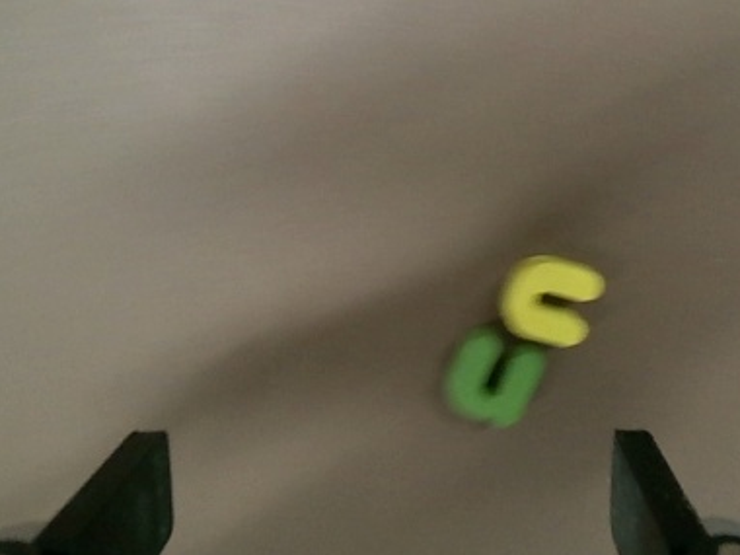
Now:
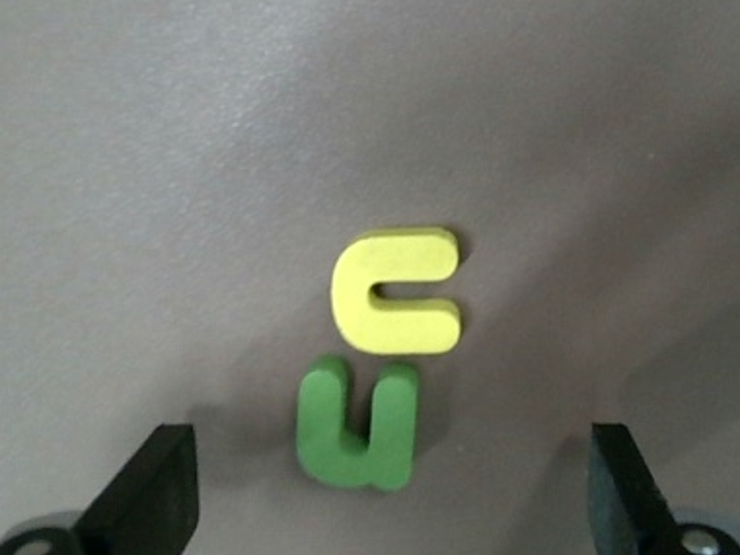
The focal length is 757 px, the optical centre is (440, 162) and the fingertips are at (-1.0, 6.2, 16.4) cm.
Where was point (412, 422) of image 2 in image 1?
[535, 384]
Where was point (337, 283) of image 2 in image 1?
[514, 285]
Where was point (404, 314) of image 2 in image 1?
[550, 316]
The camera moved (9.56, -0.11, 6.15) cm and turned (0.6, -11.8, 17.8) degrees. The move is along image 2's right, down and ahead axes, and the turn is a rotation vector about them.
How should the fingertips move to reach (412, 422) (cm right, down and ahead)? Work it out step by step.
Match in image 1: (535, 384)
Lens distortion: small
With the camera's turn undone = (535, 384) rotated by (-0.6, 11.8, -17.8) degrees = (768, 339)
Parallax in x = 768 - 412 = 356 px
Pixels from centre = 768 - 440 = 328 px
Depth = (focal length * move right - pixels from centre * move ahead) / parallax = (757 * 9.56 - 328 * 6.15) / 356 = (7236.92 - 2017.2) / 356 = 5219.72 / 356 = 14.7 cm
Right of the camera = (x - centre x) * depth / focal length = (412 - 440) * 14.7 / 757 = -0.5 cm
Down from the camera = (y - centre y) * depth / focal length = (422 - 162) * 14.7 / 757 = 5.0 cm
Offset = (right, down, depth) - fingertips = (-0.5, 5.0, 14.7) - (-1.0, 6.2, 16.4) = (0.5, -1.2, -1.7) cm
Would closing now pinch that exact spot? maybe
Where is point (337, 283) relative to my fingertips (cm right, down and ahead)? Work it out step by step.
Match in image 1: (514, 285)
Lens distortion: small
With the camera's turn undone = (514, 285) rotated by (-0.6, 11.8, -17.8) degrees = (713, 244)
Parallax in x = 713 - 337 = 376 px
Pixels from centre = 713 - 440 = 273 px
Depth = (focal length * move right - pixels from centre * move ahead) / parallax = (757 * 9.56 - 273 * 6.15) / 376 = (7236.92 - 1678.95) / 376 = 5557.97 / 376 = 14.8 cm
Right of the camera = (x - centre x) * depth / focal length = (337 - 440) * 14.8 / 757 = -2.0 cm
Down from the camera = (y - centre y) * depth / focal length = (283 - 162) * 14.8 / 757 = 2.4 cm
Offset = (right, down, depth) - fingertips = (-2.0, 2.4, 14.8) - (-1.0, 6.2, 16.4) = (-1.0, -3.8, -1.6) cm
Would closing now pinch that exact spot? no
